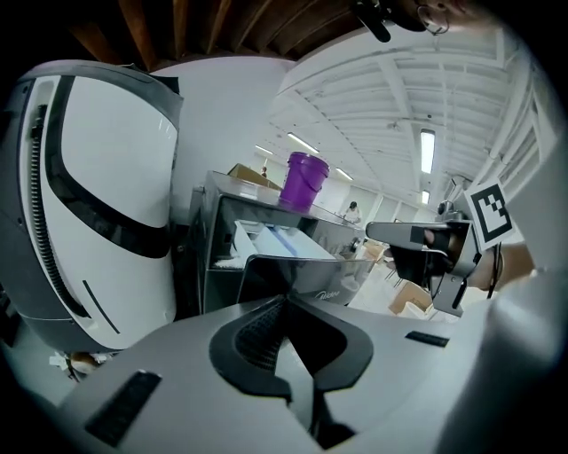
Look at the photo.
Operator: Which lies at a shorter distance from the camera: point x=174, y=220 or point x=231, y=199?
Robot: point x=231, y=199
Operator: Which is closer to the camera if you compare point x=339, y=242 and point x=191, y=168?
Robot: point x=339, y=242
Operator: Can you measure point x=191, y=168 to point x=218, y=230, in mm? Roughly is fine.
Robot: 1478
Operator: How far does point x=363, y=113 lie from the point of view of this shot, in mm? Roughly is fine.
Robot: 1692
